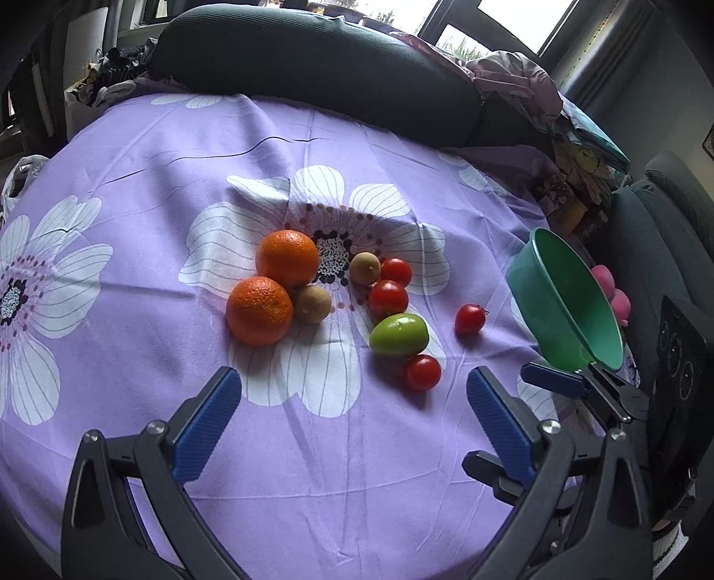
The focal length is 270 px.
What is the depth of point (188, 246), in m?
0.164
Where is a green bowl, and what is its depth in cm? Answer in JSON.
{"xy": [566, 331], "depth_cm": 19.3}
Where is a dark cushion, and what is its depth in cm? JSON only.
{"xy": [413, 87], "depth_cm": 44.9}
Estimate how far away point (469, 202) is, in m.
0.404
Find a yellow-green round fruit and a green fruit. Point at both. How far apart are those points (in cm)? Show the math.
Yellow-green round fruit: at (311, 303), depth ≈ 18.1 cm
Green fruit: at (400, 335), depth ≈ 18.3 cm
Offset in the image plane ≈ 6.4 cm
Depth offset = 18.3 − 18.1 = 0.2 cm
Total distance = √(offset in the image plane² + depth offset²) = √(6.4² + 0.2²) = 6.4 cm
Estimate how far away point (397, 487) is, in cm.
13.0
